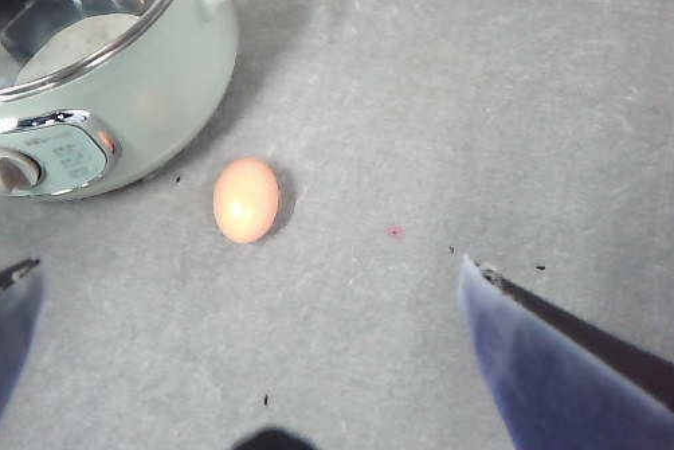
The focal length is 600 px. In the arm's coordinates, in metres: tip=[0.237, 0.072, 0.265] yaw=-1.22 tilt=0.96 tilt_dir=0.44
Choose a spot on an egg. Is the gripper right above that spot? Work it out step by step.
Egg: pixel (247, 186)
Going straight down, the gripper lands at: (314, 447)
Error right in the image ≈ -0.036 m
Error up in the image ≈ 0.147 m
Image right, in the arm's axes = (cos(yaw), sin(yaw)) = (cos(-1.22), sin(-1.22)) = (0.344, -0.939)
Image up, in the arm's axes = (-sin(yaw), cos(yaw)) = (0.939, 0.344)
Move = error right · image right + error up · image up = -0.036 · (0.344, -0.939) + 0.147 · (0.939, 0.344) = (0.126, 0.084) m
New position = tip + move = (0.237, 0.072) + (0.126, 0.084) = (0.363, 0.156) m
Length of the move = √(0.126² + 0.084²) = 0.151 m
Lined up (within 0.02 m)? 0.151 ≥ 0.02, so no
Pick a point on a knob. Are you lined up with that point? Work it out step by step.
Knob: pixel (6, 169)
Going straight down, the gripper lands at: (314, 447)
Error right in the image ≈ -0.170 m
Error up in the image ≈ 0.137 m
Image right, in the arm's axes = (cos(yaw), sin(yaw)) = (cos(-1.22), sin(-1.22)) = (0.344, -0.939)
Image up, in the arm's axes = (-sin(yaw), cos(yaw)) = (0.939, 0.344)
Move = error right · image right + error up · image up = -0.170 · (0.344, -0.939) + 0.137 · (0.939, 0.344) = (0.070, 0.207) m
New position = tip + move = (0.237, 0.072) + (0.070, 0.207) = (0.307, 0.279) m
Length of the move = √(0.070² + 0.207²) = 0.219 m
Lined up (within 0.02 m)? 0.219 ≥ 0.02, so no
